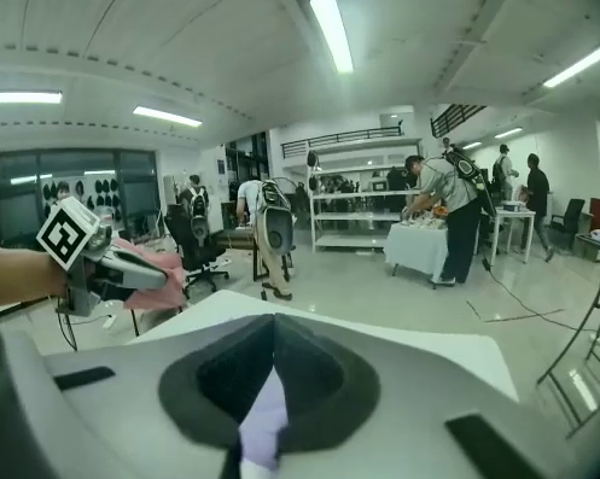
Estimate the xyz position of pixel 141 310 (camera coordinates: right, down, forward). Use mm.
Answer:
(-1750, 853, 1548)

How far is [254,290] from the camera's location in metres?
2.14

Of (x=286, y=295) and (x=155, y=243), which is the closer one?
(x=286, y=295)

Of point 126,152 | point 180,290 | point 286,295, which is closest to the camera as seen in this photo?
point 180,290

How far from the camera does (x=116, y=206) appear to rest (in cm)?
260.5

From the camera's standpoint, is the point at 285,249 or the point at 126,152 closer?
the point at 285,249

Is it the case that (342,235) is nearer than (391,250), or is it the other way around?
(391,250)

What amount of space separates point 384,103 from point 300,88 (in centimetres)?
169.9

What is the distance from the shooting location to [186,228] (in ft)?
5.91

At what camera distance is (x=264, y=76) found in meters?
2.01

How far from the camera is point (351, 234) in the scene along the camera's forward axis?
3.61 meters

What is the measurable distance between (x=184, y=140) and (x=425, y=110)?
538.0cm

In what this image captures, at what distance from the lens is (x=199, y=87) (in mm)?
1898

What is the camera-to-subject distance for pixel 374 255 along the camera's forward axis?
2974 mm

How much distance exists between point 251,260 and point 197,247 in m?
1.29

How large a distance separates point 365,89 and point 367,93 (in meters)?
0.15

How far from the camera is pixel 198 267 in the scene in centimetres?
196.8

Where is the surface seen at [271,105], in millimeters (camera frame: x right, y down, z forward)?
(-484, -2534, 2906)

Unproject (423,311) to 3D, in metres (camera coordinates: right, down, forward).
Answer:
(1.162, 0.681, 1.537)

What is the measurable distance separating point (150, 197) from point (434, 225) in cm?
529.2

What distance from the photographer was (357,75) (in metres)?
2.17

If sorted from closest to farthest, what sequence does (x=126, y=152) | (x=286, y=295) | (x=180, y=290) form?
(x=180, y=290) → (x=286, y=295) → (x=126, y=152)

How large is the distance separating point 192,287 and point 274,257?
122.0 cm
